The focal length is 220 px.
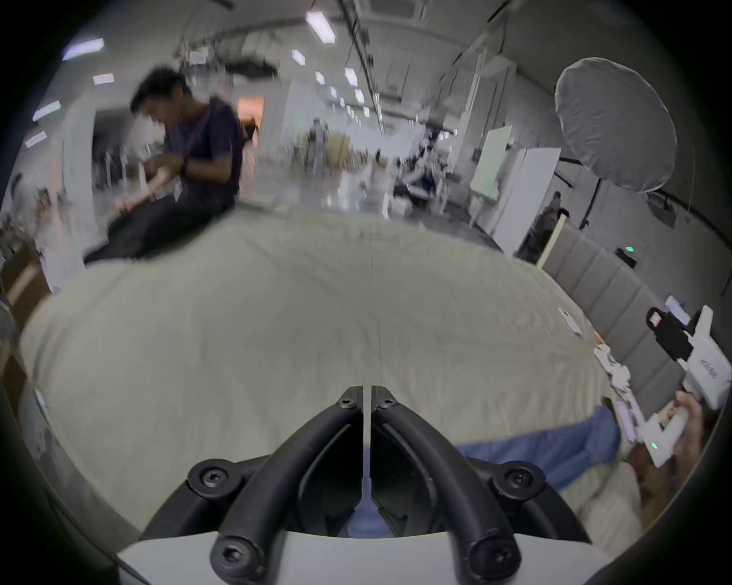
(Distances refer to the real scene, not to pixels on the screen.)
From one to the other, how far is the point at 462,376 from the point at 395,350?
0.396ft

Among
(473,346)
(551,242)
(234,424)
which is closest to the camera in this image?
(234,424)

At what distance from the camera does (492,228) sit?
10.909 ft

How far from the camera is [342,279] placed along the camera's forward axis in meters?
0.44

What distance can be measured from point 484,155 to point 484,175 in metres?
0.60

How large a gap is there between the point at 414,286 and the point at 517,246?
9.411ft

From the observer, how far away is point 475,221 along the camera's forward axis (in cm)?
385.0

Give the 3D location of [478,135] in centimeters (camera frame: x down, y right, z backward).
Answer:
(-407.7, 287.7, -411.8)

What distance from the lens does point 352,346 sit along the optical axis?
31.4 cm

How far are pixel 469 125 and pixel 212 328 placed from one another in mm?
6422

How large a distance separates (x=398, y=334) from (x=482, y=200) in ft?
15.26

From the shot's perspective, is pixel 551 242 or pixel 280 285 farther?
pixel 551 242

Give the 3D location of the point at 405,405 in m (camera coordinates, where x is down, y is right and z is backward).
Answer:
(0.147, 0.052, -0.257)

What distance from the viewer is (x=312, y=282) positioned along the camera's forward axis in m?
0.41

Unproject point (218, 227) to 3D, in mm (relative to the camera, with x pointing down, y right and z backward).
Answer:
(-186, -414, -499)

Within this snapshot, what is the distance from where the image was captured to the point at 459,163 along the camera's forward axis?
454.4 cm

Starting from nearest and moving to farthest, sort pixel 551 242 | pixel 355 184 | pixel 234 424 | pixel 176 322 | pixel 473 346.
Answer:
pixel 234 424
pixel 176 322
pixel 473 346
pixel 551 242
pixel 355 184

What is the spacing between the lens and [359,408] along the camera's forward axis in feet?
0.29

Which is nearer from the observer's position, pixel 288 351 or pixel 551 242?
pixel 288 351

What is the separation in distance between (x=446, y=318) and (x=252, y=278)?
391mm

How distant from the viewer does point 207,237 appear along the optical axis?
44.6 centimetres

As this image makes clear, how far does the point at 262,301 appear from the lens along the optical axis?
13.26 inches

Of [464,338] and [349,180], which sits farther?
[349,180]
